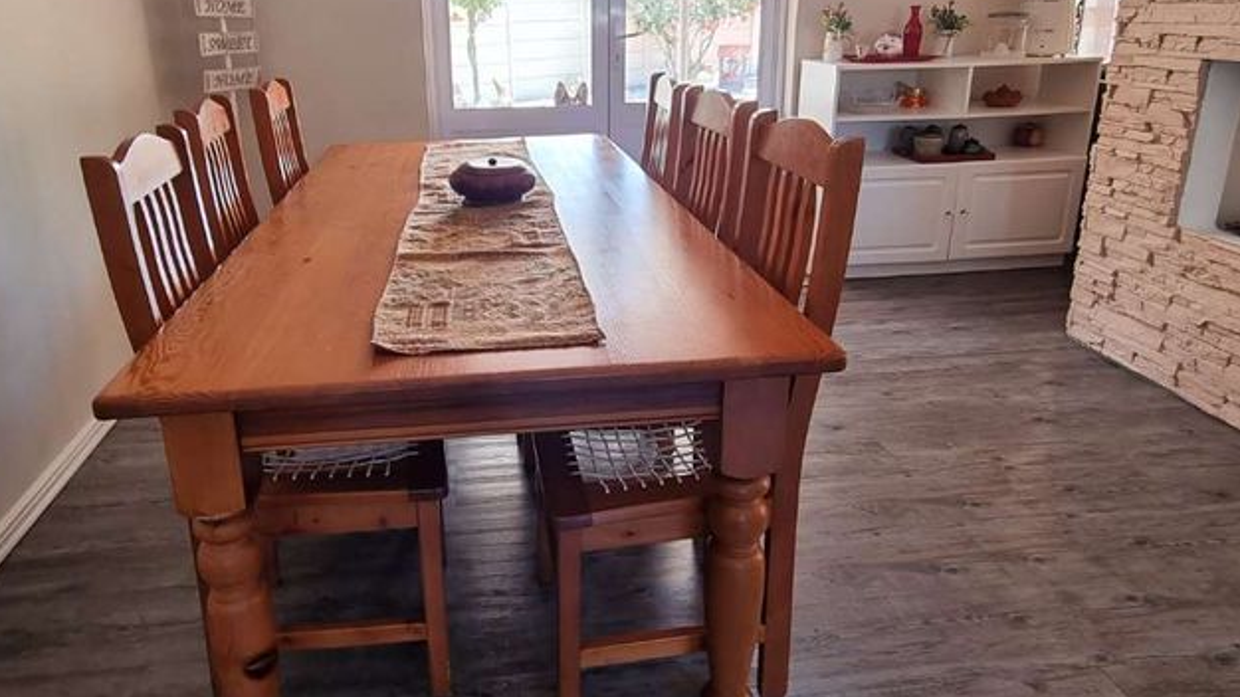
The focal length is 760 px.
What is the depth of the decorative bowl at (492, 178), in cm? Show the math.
Endpoints: (451, 190), (534, 172)
Actual size ≈ 19.3 cm
Apparent size = √((534 - 451)² + (190 - 172)²) = 85 px
Distance from the camera = focal length · actual size / apparent size = 760 · 19.3 / 85 = 172.6 cm
